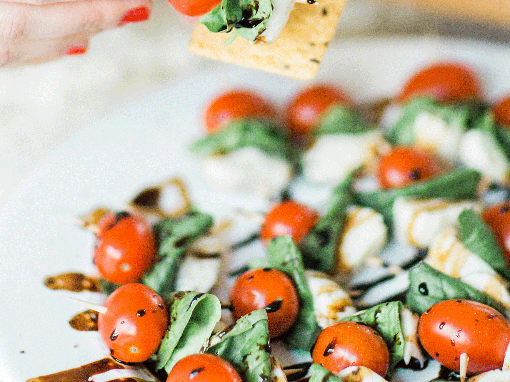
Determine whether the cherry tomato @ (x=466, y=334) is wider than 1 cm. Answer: Yes
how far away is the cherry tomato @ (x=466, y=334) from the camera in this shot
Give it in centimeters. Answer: Approximately 38.6 cm
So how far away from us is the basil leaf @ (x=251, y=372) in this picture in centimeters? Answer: Approximately 37.8 cm
